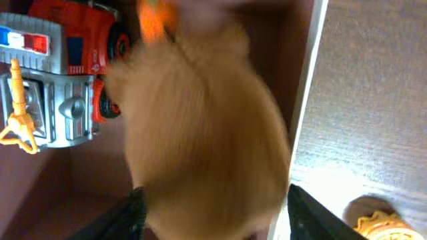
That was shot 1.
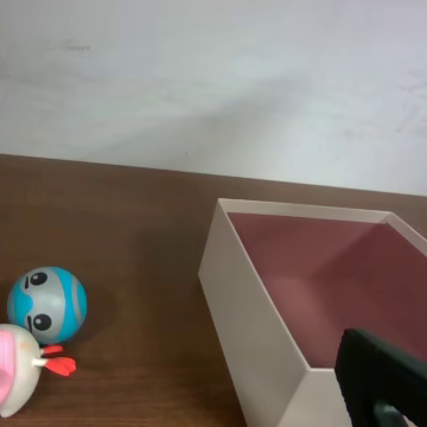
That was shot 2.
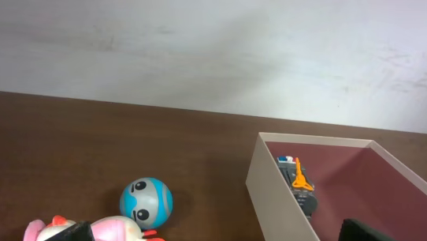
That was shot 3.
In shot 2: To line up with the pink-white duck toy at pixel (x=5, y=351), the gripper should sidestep left.
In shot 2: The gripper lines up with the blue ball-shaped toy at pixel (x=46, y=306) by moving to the left.
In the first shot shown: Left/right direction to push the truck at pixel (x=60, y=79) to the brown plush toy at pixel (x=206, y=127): right.
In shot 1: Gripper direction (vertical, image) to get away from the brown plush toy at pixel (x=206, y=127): down.
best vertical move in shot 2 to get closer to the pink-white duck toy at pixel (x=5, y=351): down
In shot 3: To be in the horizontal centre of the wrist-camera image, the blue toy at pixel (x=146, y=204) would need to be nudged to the right.
